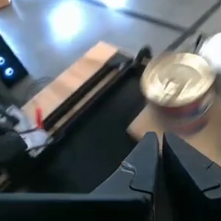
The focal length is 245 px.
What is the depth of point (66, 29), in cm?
246.0
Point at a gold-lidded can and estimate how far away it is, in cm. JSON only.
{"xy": [179, 83], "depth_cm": 30.0}
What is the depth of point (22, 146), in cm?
48.1
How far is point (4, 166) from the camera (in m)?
0.494
